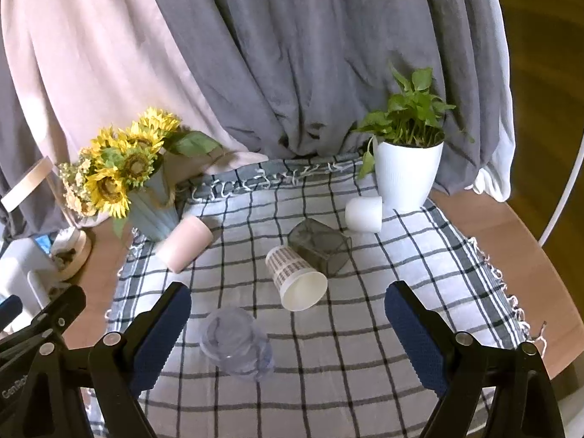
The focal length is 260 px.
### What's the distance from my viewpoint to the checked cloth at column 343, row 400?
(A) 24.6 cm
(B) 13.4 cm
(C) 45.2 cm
A

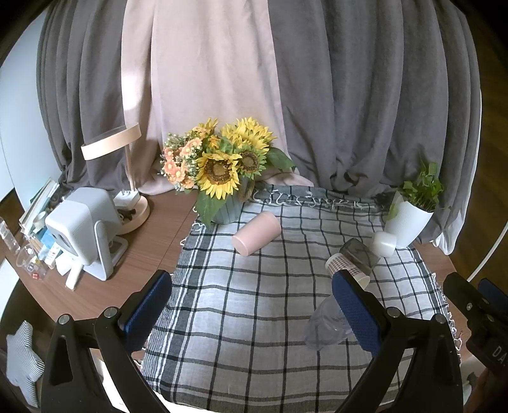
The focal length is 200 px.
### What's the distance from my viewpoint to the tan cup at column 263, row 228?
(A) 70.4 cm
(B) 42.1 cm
B

